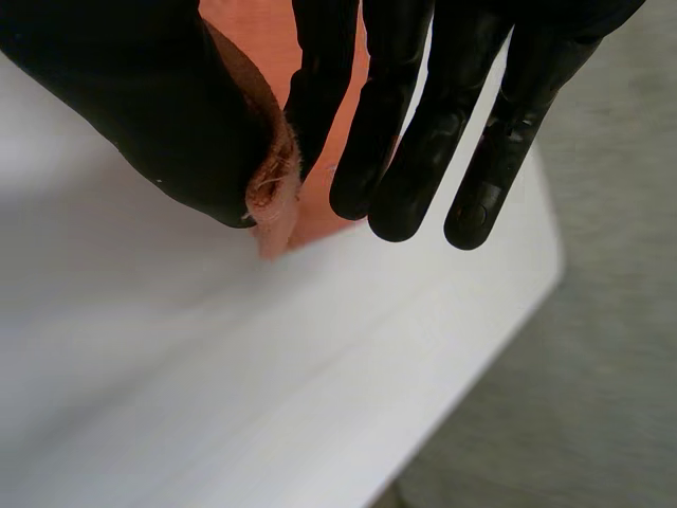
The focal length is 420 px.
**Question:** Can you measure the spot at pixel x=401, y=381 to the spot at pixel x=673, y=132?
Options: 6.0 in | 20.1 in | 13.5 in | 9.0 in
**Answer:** 20.1 in

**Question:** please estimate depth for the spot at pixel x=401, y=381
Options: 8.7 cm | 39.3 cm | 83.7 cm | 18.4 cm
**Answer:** 39.3 cm

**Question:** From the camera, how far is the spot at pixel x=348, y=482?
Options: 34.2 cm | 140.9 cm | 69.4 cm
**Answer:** 34.2 cm

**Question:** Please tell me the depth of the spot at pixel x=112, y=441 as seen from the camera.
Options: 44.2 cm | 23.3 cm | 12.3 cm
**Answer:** 23.3 cm

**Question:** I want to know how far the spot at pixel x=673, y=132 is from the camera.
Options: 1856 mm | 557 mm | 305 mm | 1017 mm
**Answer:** 557 mm

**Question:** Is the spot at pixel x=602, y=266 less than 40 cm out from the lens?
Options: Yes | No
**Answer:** No

